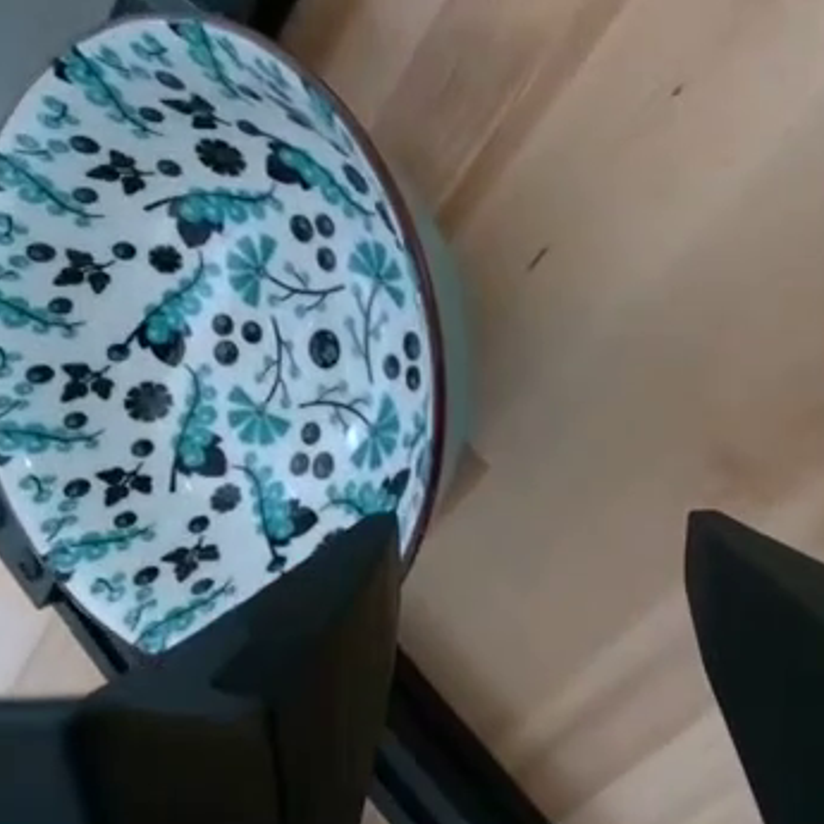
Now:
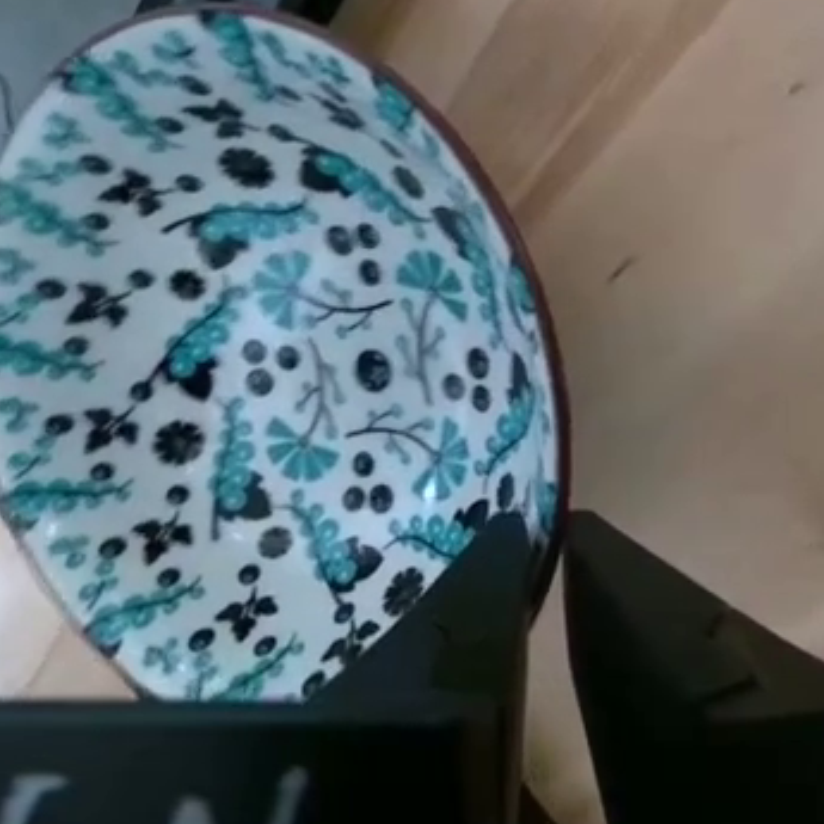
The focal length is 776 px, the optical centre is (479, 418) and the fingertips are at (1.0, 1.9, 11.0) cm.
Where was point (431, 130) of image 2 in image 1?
[353, 135]
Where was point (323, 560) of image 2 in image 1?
[266, 517]
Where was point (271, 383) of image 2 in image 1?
[236, 354]
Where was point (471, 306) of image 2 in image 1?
[408, 294]
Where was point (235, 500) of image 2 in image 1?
[194, 457]
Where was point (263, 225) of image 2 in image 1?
[235, 210]
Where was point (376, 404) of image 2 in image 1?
[325, 379]
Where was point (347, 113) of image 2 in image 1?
[298, 113]
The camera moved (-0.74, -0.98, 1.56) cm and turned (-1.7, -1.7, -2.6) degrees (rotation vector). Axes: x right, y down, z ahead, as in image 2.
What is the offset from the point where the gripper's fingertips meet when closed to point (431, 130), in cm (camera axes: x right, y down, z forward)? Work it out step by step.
In image 1: (353, 135)
Lens distortion: small
Without the rotation = (353, 135) rotated by (1.7, 1.7, 2.6) degrees = (389, 105)
Shift in x = 389 - 431 = -42 px
Pixels from centre = 389 - 479 = -90 px
Depth = (focal length * move right - pixels from centre * move ahead) / shift = (776 * (-0.74) - (-90) * 1.56) / (-42) = (-574.24 - (-140.4)) / (-42) = -433.84 / (-42) = 10.3 cm
Right of the camera = (x - centre x) * depth / focal length = (431 - 479) * 10.3 / 776 = -0.6 cm
Down from the camera = (y - centre y) * depth / focal length = (130 - 418) * 10.3 / 776 = -3.8 cm
Offset = (right, down, depth) - fingertips = (-0.6, -3.8, 10.3) - (1.0, 1.9, 11.0) = (-1.6, -5.7, -0.7) cm
If I closed now, would that point be between the fingertips? no
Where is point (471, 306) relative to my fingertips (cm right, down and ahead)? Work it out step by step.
In image 1: (408, 294)
Lens distortion: small
Without the rotation = (408, 294) rotated by (1.7, 1.7, 2.6) degrees = (437, 268)
Shift in y = 268 - 306 = -38 px
Pixels from centre = 268 - 418 = -150 px
Depth = (focal length * move down - pixels from centre * move ahead) / shift = (776 * (-0.98) - (-150) * 1.56) / (-38) = (-760.48 - (-234)) / (-38) = -526.48 / (-38) = 13.9 cm
Right of the camera = (x - centre x) * depth / focal length = (471 - 479) * 13.9 / 776 = -0.1 cm
Down from the camera = (y - centre y) * depth / focal length = (306 - 418) * 13.9 / 776 = -2.0 cm
Offset = (right, down, depth) - fingertips = (-0.1, -2.0, 13.9) - (1.0, 1.9, 11.0) = (-1.1, -3.9, 2.9) cm
If I closed now, would that point be between the fingertips? no
